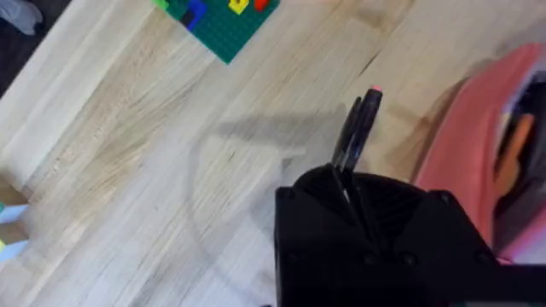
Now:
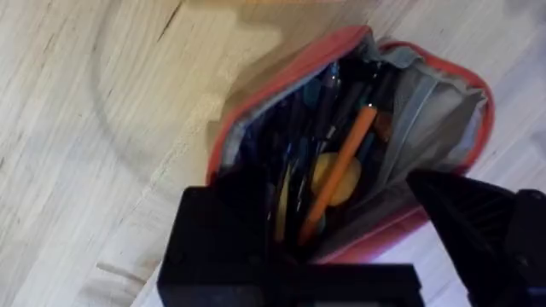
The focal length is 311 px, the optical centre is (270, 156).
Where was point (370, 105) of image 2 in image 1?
[527, 114]
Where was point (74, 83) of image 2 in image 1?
[295, 103]
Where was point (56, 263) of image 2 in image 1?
[246, 244]
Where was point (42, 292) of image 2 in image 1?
[227, 271]
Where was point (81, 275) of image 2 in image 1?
[263, 259]
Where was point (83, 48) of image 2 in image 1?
[306, 81]
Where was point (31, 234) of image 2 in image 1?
[235, 216]
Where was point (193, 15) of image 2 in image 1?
[381, 63]
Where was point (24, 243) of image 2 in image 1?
[227, 223]
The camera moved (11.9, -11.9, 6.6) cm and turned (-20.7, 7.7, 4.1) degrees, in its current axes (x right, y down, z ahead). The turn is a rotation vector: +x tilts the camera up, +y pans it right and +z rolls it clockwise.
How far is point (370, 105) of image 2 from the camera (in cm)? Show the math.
Match in image 1: (527, 114)
Lens distortion: small
Without the rotation = (527, 114) rotated by (20.7, -7.7, -4.1) degrees = (483, -19)
Shift in y = -19 - 105 = -124 px
Pixels from centre = -19 - 156 = -175 px
Depth = (focal length * move down - pixels from centre * move ahead) / shift = (311 * (-11.9) - (-175) * 6.6) / (-124) = (-3700.9 - (-1155)) / (-124) = -2545.9 / (-124) = 20.5 cm
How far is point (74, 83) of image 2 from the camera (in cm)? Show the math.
Match in image 1: (295, 103)
Lens distortion: small
Without the rotation = (295, 103) rotated by (20.7, -7.7, -4.1) degrees = (244, -27)
Shift in x = 244 - 74 = 170 px
Pixels from centre = 244 - 270 = -26 px
Depth = (focal length * move right - pixels from centre * move ahead) / shift = (311 * 11.9 - (-26) * 6.6) / 170 = (3700.9 - (-171.6)) / 170 = 3872.5 / 170 = 22.8 cm
